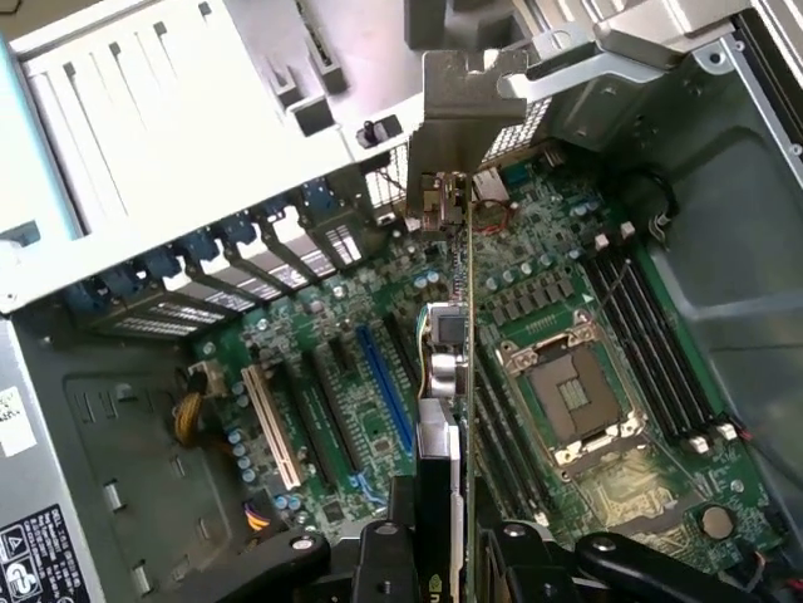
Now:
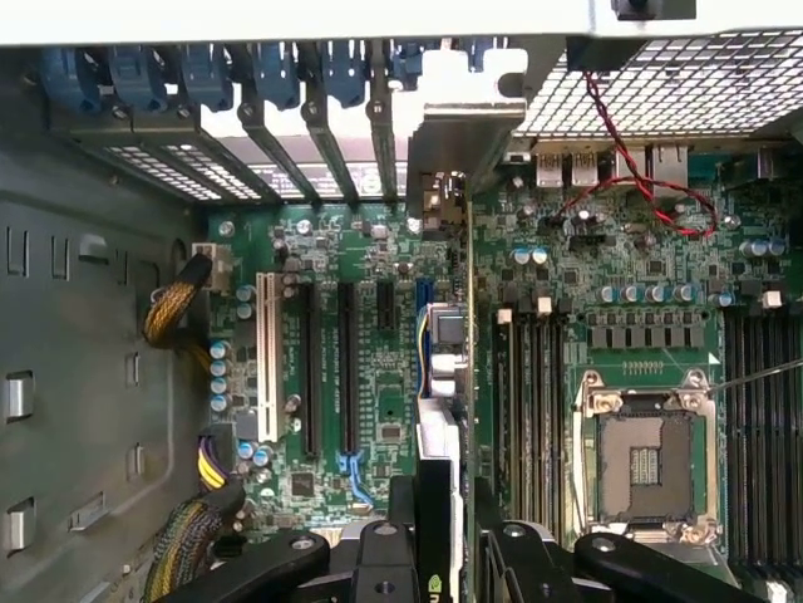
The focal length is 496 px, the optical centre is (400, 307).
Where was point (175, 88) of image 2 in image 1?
[143, 274]
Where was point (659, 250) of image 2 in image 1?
[516, 238]
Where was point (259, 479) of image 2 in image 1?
[299, 521]
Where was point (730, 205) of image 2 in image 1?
[551, 187]
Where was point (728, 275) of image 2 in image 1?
[571, 235]
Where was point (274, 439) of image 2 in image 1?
[298, 484]
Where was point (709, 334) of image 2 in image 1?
[576, 282]
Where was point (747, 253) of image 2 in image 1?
[576, 215]
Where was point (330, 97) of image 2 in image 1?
[237, 242]
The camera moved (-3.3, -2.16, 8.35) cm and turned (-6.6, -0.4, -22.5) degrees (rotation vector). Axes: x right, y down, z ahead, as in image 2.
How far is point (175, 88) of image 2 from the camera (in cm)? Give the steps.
Same point in image 1: (143, 274)
Lens distortion: small
With the camera's turn undone = (143, 274) rotated by (6.6, 0.4, 22.5) degrees = (185, 119)
Parallax in y = 119 - 88 = 31 px
Pixels from centre = 119 - 307 = -188 px
Depth = (focal length * move down - pixels from centre * move ahead) / parallax = (496 * (-2.16) - (-188) * 8.35) / 31 = (-1071.36 - (-1569.8)) / 31 = 498.44 / 31 = 16.1 cm
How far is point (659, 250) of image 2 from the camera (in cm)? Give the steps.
Same point in image 1: (516, 238)
Lens distortion: small
With the camera's turn undone = (516, 238) rotated by (6.6, 0.4, 22.5) degrees = (551, 232)
Parallax in x = 551 - 659 = -108 px
Pixels from centre = 551 - 400 = 151 px
Depth = (focal length * move right - pixels from centre * move ahead) / parallax = (496 * (-3.3) - 151 * 8.35) / (-108) = (-1636.8 - 1260.85) / (-108) = -2897.65 / (-108) = 26.8 cm
